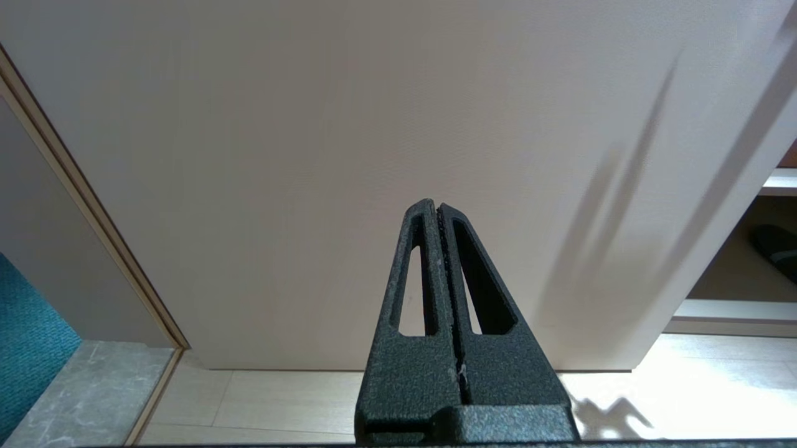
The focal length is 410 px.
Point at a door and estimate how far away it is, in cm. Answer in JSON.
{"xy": [311, 124], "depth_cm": 51.7}
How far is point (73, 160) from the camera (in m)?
0.581
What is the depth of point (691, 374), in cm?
88.5
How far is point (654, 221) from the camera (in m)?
0.589
